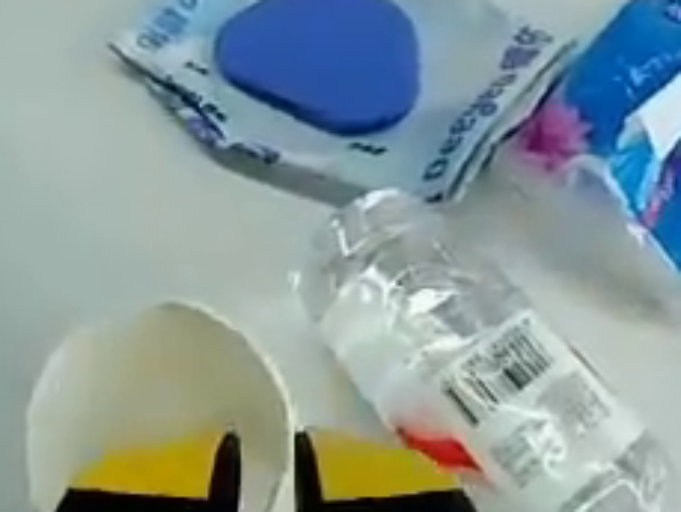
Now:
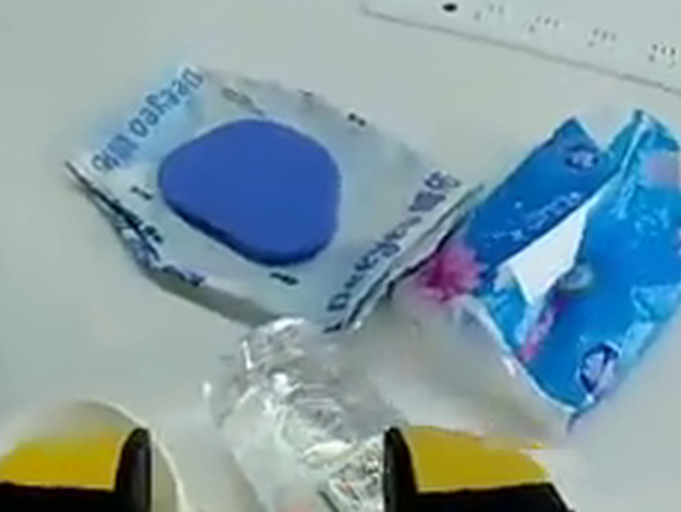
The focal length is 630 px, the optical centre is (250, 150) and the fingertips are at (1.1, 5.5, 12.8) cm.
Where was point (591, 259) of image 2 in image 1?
out of view
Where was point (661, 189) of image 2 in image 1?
out of view
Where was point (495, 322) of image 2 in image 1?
[618, 184]
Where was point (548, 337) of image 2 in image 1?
[670, 203]
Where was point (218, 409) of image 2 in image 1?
[312, 301]
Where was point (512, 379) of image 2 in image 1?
[639, 248]
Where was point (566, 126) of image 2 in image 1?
out of view
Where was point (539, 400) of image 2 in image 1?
[667, 272]
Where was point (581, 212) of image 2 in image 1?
out of view
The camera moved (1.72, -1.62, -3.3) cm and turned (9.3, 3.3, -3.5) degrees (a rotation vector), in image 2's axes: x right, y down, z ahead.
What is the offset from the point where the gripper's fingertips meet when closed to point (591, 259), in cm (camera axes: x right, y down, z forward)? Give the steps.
Match in image 1: out of view, so can't triangulate
Estimated depth ≈ 23.0 cm
Right of the camera ≈ 14.0 cm
Down from the camera ≈ 4.5 cm
Offset = (right, down, depth) - fingertips = (14.0, 4.5, 23.0) - (1.1, 5.5, 12.8) = (12.9, -1.0, 10.2) cm
Between the fingers? no
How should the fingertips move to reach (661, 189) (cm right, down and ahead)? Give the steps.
Match in image 1: out of view, so can't triangulate
Estimated depth ≈ 24.4 cm
Right of the camera ≈ 18.8 cm
Down from the camera ≈ 1.8 cm
Offset = (right, down, depth) - fingertips = (18.8, 1.8, 24.4) - (1.1, 5.5, 12.8) = (17.7, -3.7, 11.6) cm
Between the fingers? no
